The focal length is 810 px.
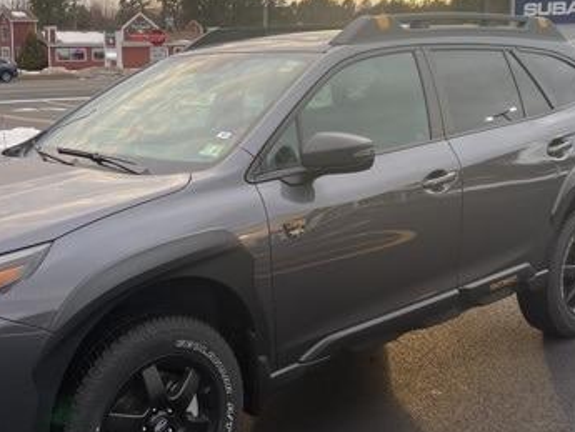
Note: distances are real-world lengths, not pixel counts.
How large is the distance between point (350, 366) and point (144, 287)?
6.50ft

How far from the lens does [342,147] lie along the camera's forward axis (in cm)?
295

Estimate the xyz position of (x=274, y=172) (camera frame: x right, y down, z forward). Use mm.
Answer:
(-52, -166, 3076)

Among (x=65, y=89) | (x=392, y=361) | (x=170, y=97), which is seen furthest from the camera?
(x=65, y=89)

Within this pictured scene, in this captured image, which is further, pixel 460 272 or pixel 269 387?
pixel 460 272

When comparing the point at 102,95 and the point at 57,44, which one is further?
the point at 57,44

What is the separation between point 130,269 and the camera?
8.40 feet

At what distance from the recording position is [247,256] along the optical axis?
2.90m

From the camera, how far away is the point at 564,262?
4.56 m

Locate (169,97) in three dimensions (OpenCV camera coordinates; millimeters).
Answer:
(-559, -559, 3761)

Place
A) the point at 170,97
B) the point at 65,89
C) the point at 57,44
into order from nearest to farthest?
the point at 170,97 < the point at 65,89 < the point at 57,44

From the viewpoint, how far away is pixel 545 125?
4.35m

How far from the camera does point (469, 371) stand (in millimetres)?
4344

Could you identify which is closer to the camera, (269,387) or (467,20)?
(269,387)

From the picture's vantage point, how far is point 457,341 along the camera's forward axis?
477cm

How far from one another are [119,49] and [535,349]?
210 feet

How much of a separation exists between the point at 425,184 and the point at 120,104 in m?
1.54

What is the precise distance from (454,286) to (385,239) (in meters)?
0.60

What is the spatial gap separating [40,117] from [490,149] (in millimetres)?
19568

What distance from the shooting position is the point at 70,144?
3.69 meters

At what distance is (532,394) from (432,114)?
1460 millimetres

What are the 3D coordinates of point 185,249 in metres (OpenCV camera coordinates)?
(-0.34, 0.11, 2.71)

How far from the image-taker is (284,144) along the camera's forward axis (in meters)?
3.16
